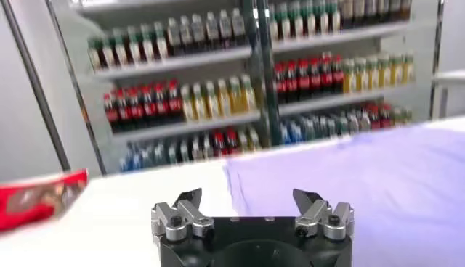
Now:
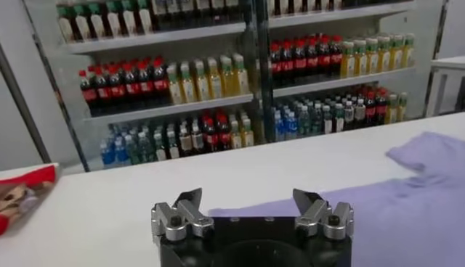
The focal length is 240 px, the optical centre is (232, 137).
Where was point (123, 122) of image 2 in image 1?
[140, 140]
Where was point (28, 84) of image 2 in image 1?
[58, 108]
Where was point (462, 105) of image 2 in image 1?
out of view
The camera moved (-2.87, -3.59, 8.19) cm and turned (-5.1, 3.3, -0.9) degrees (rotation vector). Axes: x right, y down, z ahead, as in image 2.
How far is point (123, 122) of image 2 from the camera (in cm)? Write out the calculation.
Match in image 1: (140, 140)
Lens distortion: small
Without the rotation = (140, 140) rotated by (5.1, -3.3, 0.9) degrees = (124, 117)
Disparity in y = 117 − 122 = -5 px, too small to triangulate
Depth ≈ 149.3 cm
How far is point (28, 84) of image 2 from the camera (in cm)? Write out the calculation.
Match in image 1: (58, 108)
Lens distortion: small
Without the rotation = (58, 108) rotated by (5.1, -3.3, 0.9) degrees = (34, 81)
Disparity in x = 34 − 28 = 6 px, too small to triangulate
Depth ≈ 168.9 cm
